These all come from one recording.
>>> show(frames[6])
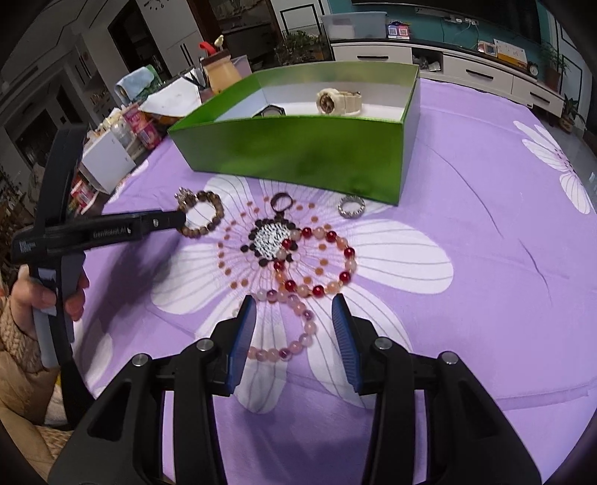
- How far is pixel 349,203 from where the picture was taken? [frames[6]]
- The camera depth at pixel 349,203 is 18.7 centimeters.
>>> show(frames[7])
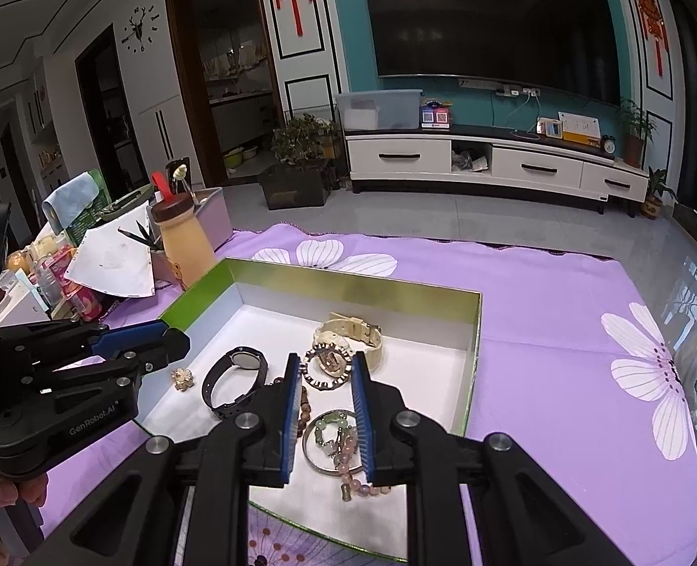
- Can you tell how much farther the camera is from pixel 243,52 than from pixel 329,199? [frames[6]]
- The distance from the camera to pixel 243,52 exceeds that to pixel 329,199 by 211.5 centimeters.
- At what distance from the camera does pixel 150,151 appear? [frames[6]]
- The distance between the lens and pixel 150,151 is 44.5 centimeters.
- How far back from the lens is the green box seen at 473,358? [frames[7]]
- The camera is separated from the green box seen at 473,358 by 19.4 centimeters.
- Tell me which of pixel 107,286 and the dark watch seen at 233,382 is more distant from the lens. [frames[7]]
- Of the two, pixel 107,286 and the dark watch seen at 233,382, the farther is pixel 107,286.
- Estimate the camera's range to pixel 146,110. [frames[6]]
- From where the picture was taken, pixel 146,110 is about 34.0 centimeters away.
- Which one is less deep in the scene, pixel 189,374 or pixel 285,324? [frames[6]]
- Between pixel 189,374 and pixel 285,324, the one that comes first in depth is pixel 189,374.
